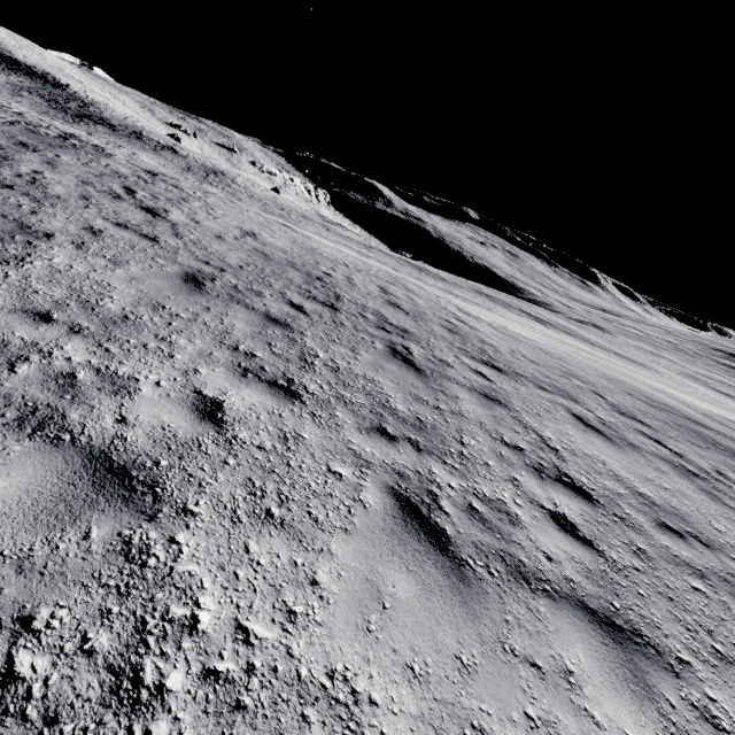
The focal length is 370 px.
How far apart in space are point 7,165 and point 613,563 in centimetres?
1389

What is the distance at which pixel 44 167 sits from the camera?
9820 mm

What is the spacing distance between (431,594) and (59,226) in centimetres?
829

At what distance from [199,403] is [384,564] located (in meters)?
2.36

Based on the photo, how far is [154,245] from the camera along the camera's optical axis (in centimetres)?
764

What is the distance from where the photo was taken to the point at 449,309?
1415cm

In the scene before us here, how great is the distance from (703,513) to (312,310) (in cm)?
751

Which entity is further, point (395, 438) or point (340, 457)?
point (395, 438)

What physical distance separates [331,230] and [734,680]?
5644 centimetres

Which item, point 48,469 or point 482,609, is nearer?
point 48,469

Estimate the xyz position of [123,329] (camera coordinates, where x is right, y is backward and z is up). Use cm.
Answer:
(-298, -448, 47)

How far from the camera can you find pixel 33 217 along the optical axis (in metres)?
6.54

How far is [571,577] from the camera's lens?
343 centimetres

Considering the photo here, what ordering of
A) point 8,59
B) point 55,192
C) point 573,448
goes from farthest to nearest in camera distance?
1. point 8,59
2. point 55,192
3. point 573,448

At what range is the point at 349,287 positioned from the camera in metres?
10.7

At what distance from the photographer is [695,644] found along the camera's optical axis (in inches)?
127

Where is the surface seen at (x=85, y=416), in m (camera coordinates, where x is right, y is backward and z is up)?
(-2.34, -3.04, -0.40)

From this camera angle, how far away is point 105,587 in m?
2.01

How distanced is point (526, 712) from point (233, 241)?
436 inches

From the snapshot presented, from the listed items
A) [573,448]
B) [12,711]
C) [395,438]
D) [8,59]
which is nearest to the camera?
[12,711]

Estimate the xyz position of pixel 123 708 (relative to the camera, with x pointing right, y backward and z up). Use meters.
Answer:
(-1.08, -1.62, -1.50)

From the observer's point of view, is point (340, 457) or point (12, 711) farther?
point (340, 457)

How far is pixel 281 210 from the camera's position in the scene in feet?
174
